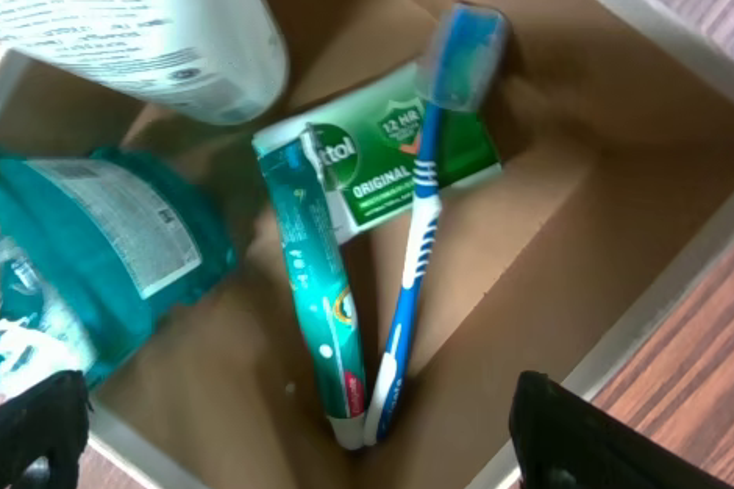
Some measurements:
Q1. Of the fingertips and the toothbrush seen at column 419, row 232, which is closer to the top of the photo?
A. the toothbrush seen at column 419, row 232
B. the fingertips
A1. A

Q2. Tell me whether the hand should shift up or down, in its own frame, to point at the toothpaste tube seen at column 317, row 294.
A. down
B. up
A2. A

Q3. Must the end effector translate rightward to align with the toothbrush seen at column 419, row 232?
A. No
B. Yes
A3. B

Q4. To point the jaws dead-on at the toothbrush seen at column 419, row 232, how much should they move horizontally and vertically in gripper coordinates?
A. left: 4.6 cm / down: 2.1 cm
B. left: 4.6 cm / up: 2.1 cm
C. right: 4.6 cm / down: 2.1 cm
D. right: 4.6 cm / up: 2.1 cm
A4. C

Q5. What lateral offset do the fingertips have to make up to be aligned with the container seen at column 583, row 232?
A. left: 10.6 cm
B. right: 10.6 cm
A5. B

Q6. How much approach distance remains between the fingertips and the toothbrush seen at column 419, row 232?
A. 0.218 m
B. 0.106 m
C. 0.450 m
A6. B

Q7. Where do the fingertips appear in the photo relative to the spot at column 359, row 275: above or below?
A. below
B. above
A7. A

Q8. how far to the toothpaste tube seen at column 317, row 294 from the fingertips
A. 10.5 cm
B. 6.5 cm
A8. A

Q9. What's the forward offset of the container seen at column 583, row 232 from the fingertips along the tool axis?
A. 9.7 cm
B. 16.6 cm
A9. A

